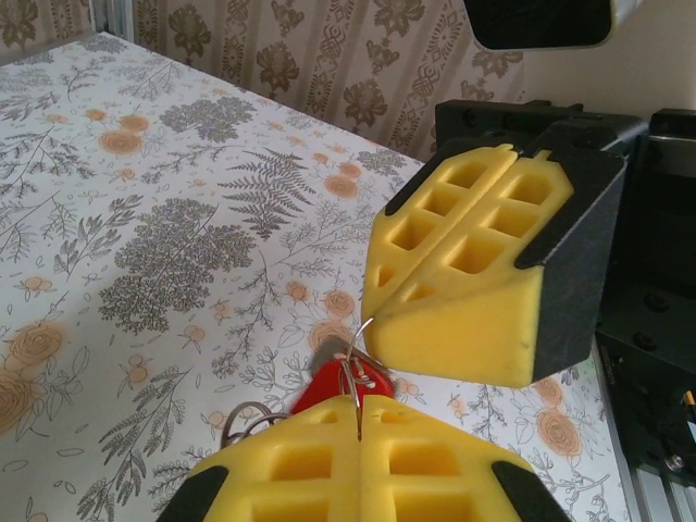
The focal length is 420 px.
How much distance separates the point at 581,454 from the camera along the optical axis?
0.340 m

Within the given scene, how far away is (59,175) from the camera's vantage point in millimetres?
380

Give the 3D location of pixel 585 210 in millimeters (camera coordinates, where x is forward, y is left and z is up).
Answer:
(92, -51, 11)

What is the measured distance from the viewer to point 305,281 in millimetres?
381

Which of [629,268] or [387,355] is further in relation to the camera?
[629,268]

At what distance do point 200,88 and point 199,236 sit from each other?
0.284 meters

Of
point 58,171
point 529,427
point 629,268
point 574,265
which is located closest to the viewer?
point 574,265

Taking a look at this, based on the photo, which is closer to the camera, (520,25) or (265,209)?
(520,25)

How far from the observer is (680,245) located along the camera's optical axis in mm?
113

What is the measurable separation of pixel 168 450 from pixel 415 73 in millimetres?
540

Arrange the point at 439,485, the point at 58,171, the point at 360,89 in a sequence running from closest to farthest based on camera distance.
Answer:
1. the point at 439,485
2. the point at 58,171
3. the point at 360,89

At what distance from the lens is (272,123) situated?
1.817ft

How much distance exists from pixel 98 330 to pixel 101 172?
0.181m

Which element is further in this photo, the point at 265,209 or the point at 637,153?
the point at 265,209

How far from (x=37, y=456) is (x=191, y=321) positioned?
120 millimetres

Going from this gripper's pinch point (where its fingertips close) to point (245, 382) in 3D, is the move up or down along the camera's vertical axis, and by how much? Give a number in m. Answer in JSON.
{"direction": "down", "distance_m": 0.051}

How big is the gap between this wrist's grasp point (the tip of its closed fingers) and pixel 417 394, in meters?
0.255

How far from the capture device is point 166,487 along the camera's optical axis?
24.1cm

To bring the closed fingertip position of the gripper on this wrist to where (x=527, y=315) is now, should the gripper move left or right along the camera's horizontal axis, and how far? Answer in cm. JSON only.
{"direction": "right", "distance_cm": 3.7}

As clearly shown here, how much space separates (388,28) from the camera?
0.560 m

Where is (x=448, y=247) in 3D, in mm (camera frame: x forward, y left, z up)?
(102, -23, 3)

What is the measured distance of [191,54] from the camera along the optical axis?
65.1 cm

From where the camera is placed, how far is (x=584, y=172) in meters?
0.100

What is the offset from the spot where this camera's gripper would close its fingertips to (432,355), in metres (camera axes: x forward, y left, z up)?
(0.006, -0.017, 0.012)

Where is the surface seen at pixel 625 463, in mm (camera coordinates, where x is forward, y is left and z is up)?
(347, -227, -167)

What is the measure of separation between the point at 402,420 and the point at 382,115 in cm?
61.2

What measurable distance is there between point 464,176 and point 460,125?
0.040 metres
